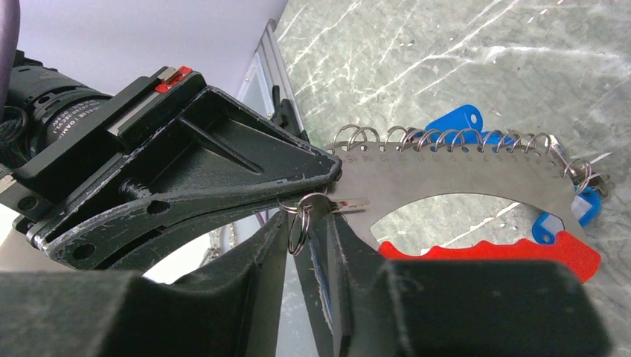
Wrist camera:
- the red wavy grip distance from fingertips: 14 centimeters.
